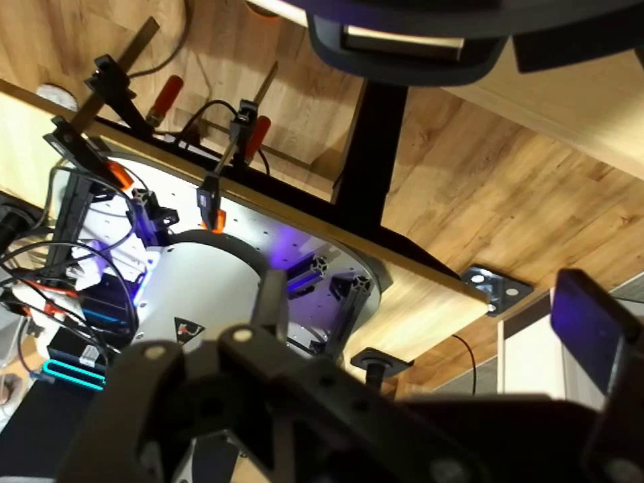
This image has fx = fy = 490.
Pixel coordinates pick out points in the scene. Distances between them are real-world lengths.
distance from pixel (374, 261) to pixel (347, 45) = 0.439 m.
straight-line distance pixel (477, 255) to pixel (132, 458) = 1.905 m.
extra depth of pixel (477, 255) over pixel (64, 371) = 0.972 m.
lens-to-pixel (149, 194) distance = 0.601 m.
